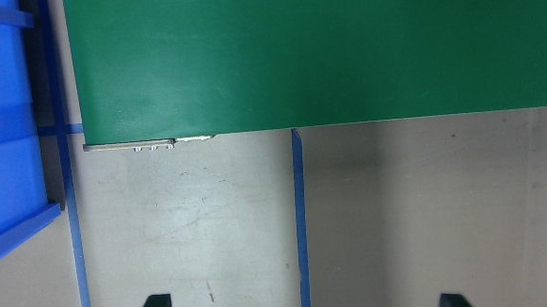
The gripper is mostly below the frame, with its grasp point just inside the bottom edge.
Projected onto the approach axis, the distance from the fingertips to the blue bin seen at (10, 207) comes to 0.223m.
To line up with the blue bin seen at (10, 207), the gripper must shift left.
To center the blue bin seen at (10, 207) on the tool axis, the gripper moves 0.249m to the left and 0.023m down.
